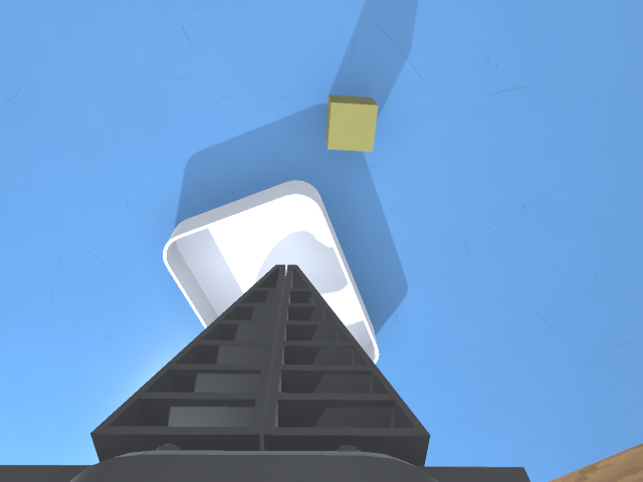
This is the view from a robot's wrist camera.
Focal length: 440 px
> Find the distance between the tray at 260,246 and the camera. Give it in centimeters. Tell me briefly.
Somewhere near 37.8 cm.
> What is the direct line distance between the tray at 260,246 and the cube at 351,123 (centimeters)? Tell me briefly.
About 13.4 cm.
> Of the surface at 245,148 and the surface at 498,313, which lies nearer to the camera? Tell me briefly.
That would be the surface at 245,148.
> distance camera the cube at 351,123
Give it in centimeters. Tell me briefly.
I'd estimate 30.4 cm.
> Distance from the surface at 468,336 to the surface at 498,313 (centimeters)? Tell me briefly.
3.7 cm or so.
